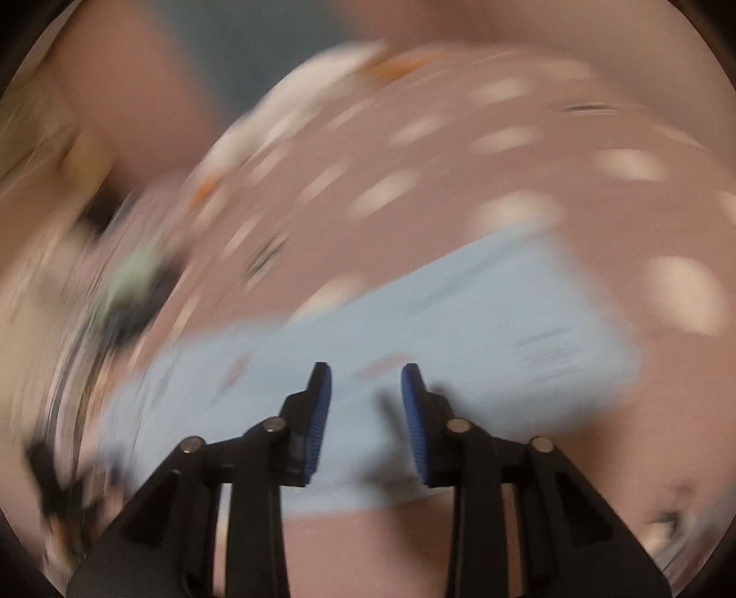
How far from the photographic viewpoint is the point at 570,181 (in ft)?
0.681

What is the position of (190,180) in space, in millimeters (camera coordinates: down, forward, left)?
(-563, 1032, 840)

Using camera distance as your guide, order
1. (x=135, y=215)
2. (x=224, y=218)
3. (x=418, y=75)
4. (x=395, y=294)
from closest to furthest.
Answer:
(x=395, y=294), (x=418, y=75), (x=224, y=218), (x=135, y=215)

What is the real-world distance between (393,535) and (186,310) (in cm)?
47.6

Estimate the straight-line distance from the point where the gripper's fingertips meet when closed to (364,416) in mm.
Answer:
63

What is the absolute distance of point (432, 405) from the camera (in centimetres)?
9.1

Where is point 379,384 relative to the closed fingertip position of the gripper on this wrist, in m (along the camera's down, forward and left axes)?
(0.021, 0.057, -0.006)

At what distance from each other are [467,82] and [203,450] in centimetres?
62.6

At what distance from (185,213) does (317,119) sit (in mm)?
446

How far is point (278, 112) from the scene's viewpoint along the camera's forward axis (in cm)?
66.1

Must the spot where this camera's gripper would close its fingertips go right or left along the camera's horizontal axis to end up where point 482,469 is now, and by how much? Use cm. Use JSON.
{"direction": "right", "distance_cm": 2.8}

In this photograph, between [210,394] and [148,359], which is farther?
[148,359]

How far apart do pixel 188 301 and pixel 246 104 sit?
3.681 feet

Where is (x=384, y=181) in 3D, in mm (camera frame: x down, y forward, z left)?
(-161, 355, -20)

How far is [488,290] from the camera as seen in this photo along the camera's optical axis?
0.608 ft

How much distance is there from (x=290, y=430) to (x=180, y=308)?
50.3cm

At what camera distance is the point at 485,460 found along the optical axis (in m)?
0.061

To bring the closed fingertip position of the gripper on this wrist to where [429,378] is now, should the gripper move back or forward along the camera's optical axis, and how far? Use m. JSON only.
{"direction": "forward", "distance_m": 0.043}

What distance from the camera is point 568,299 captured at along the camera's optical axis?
0.153 metres

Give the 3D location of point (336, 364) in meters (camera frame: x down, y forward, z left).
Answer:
(0.049, 0.211, 0.025)

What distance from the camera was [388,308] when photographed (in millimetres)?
220

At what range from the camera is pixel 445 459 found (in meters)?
0.068

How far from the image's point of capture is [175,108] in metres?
0.917

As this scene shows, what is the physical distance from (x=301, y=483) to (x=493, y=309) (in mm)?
157

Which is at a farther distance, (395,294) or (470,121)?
(470,121)

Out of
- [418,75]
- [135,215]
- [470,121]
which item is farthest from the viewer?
[135,215]

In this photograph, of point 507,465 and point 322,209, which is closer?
point 507,465
